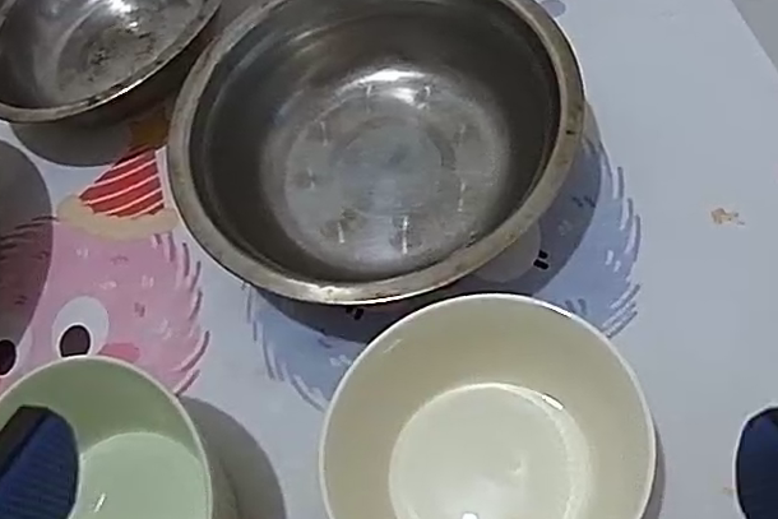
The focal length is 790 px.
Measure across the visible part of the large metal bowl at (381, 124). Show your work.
Actual size ≈ 18.0 cm
Opposite edges: (171, 133), (580, 133)
Size in the image = 580 − 171 = 409 px
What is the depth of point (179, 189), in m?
0.327
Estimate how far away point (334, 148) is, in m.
0.386
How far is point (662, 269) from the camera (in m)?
0.328
